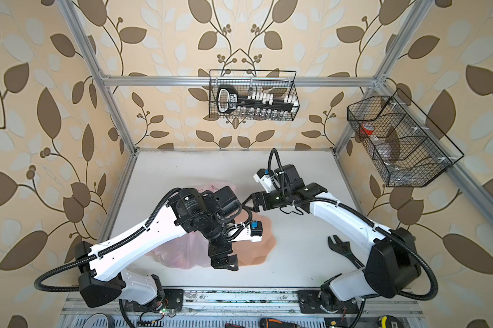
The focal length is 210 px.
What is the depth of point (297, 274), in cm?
81.6
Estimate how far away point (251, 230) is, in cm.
53.0
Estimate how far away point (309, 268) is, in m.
0.92
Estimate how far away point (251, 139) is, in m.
1.21
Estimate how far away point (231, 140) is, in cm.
122.2
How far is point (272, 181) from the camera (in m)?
0.76
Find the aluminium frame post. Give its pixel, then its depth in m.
(132, 145), 1.239 m
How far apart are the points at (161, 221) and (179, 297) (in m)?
0.48
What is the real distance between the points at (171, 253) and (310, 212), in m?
0.49
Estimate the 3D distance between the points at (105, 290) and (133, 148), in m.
0.96
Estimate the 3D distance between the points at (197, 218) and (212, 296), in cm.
49.7
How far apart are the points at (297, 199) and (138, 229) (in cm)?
42.1
